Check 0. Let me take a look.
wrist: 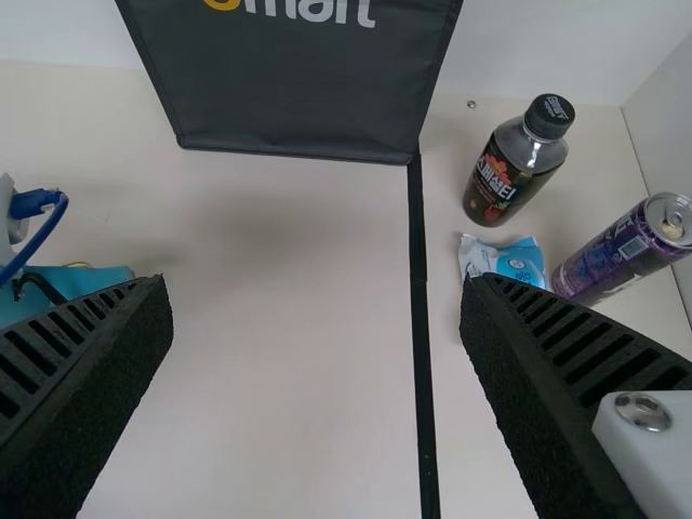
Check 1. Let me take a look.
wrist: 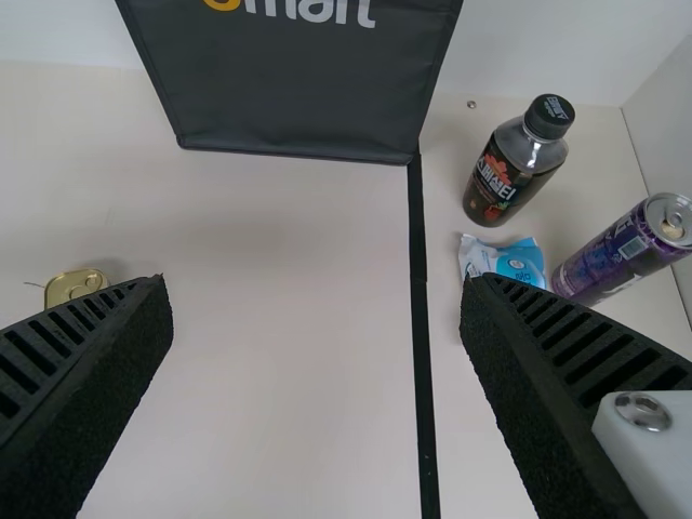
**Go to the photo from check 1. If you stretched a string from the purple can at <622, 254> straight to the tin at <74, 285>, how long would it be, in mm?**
507 mm.

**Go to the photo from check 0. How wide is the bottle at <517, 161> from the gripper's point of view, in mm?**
73 mm.

